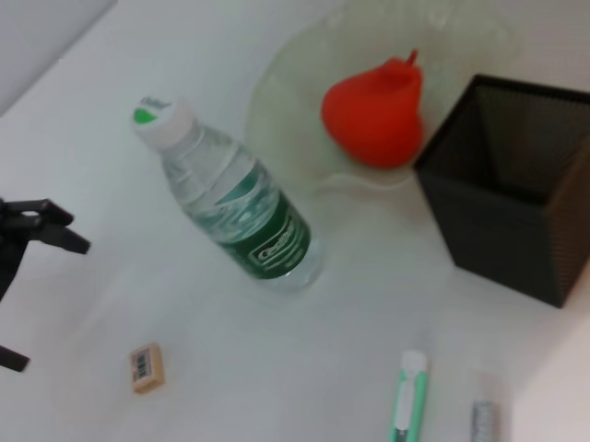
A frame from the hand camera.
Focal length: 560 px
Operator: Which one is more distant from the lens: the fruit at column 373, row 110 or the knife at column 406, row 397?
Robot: the fruit
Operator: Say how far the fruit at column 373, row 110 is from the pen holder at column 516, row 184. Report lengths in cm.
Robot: 11.2 centimeters
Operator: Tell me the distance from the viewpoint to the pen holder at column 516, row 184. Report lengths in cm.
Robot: 37.1 centimeters
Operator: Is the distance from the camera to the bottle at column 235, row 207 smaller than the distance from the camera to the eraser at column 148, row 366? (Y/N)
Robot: Y
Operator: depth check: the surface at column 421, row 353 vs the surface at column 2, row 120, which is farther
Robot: the surface at column 2, row 120
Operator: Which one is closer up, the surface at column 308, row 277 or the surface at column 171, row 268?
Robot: the surface at column 308, row 277
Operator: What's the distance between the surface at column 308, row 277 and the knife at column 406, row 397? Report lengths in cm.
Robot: 11.6 centimeters
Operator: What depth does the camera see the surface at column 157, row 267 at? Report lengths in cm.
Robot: 49.1 centimeters
